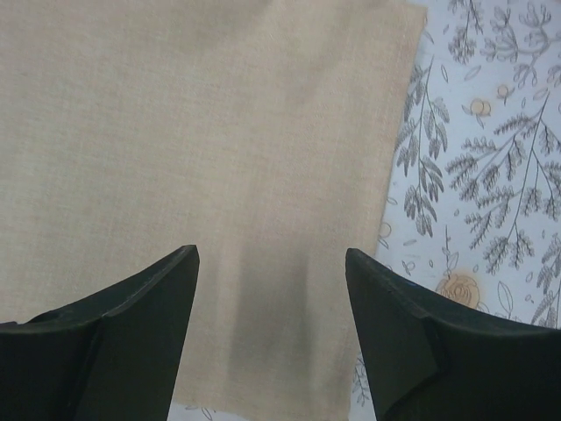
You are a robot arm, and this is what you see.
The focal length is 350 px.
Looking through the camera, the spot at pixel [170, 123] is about 20 centimeters away.
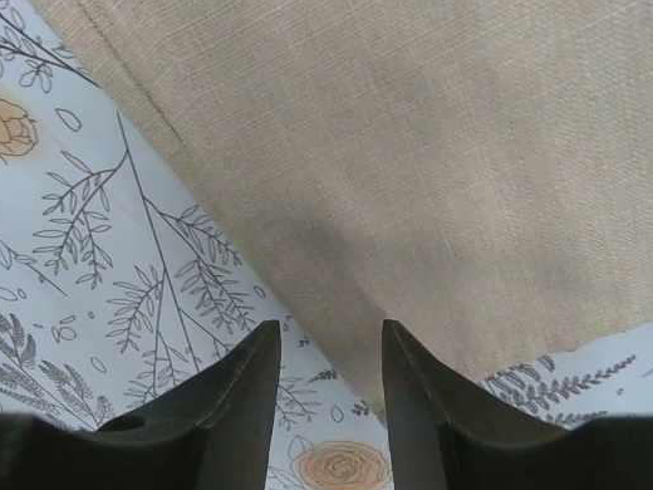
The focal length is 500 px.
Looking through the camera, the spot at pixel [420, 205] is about 14 centimeters away.
